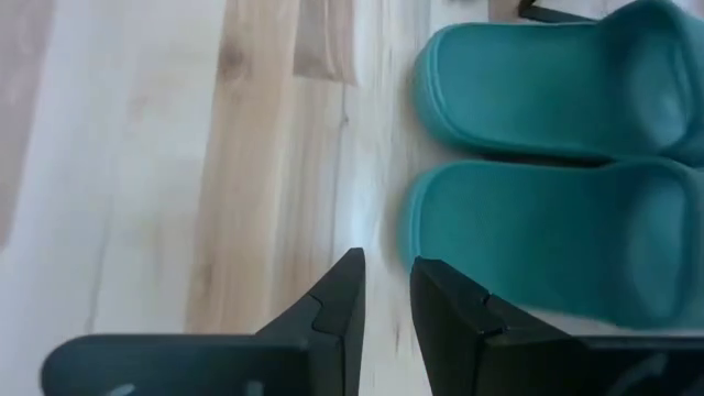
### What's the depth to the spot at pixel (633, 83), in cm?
24.2 cm

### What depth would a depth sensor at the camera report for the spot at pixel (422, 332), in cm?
9.2 cm

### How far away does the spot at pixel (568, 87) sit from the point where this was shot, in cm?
23.5 cm

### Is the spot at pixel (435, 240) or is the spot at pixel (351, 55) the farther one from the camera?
The spot at pixel (351, 55)

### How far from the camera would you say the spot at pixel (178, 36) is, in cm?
20.6 cm

